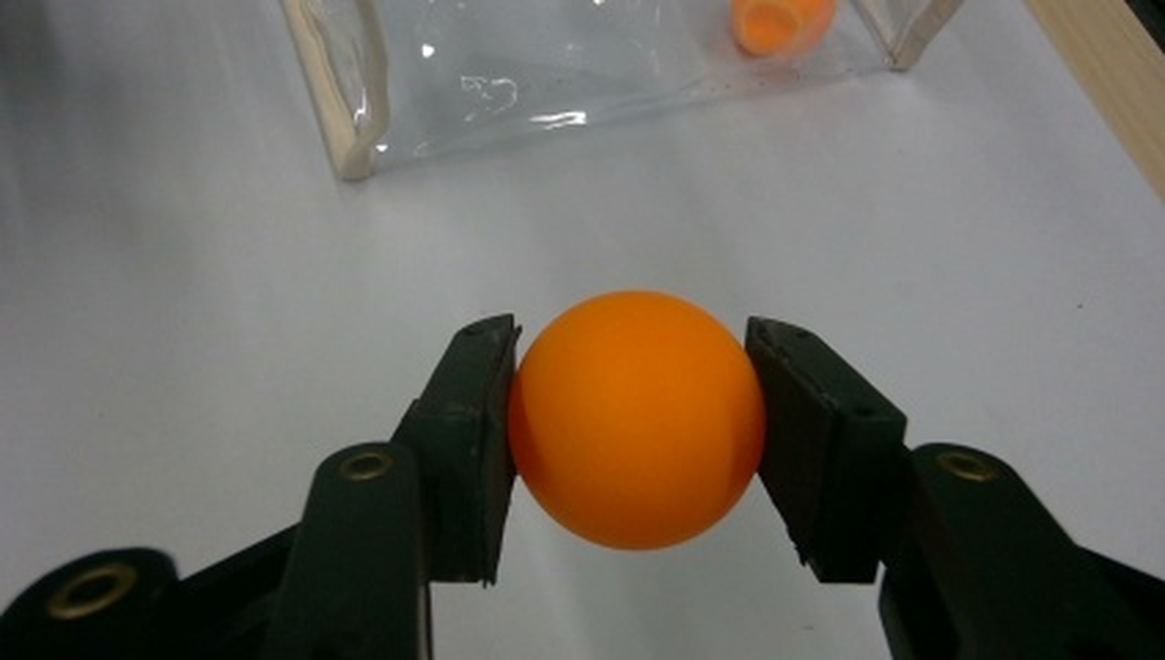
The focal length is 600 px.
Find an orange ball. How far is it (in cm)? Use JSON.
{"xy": [636, 405], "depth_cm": 6.8}
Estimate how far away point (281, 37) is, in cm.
22.7
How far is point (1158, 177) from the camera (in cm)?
29.4
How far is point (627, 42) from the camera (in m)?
0.249
